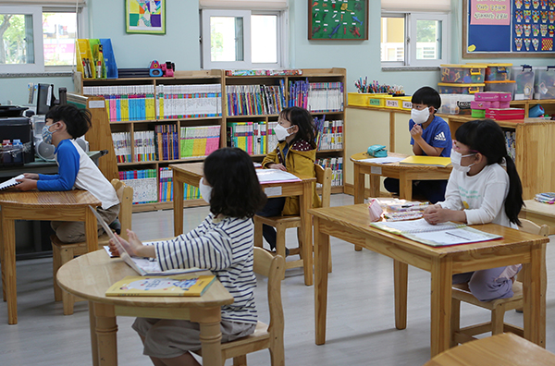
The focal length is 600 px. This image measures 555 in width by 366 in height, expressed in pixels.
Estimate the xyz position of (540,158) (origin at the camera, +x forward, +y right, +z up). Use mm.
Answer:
(4883, 2132, 199)

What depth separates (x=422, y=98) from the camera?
13.6 ft

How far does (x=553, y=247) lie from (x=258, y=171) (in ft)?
7.58

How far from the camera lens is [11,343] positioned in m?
2.86

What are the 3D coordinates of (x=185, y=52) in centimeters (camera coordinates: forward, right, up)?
(599, -91, 130)

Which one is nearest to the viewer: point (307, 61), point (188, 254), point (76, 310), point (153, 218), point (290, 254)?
point (188, 254)

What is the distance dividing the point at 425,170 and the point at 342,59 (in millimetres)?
3104

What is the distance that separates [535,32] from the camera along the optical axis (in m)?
7.53

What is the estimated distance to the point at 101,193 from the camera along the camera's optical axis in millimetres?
3346

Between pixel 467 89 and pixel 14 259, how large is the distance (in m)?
5.19

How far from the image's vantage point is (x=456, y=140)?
2.48 m

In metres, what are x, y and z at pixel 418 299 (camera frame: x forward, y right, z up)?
(3.36, 0.79, -0.65)

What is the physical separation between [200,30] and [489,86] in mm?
3217

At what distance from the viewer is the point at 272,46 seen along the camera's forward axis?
6621 millimetres

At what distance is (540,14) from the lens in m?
7.50

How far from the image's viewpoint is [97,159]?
4527 mm

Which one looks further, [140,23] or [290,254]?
[140,23]

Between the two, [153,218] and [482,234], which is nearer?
[482,234]

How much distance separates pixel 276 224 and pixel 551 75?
470 centimetres

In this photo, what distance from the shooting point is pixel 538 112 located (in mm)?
6301

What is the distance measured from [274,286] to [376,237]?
1.64 ft

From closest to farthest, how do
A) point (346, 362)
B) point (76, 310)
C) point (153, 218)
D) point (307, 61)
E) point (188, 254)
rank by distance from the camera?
1. point (188, 254)
2. point (346, 362)
3. point (76, 310)
4. point (153, 218)
5. point (307, 61)
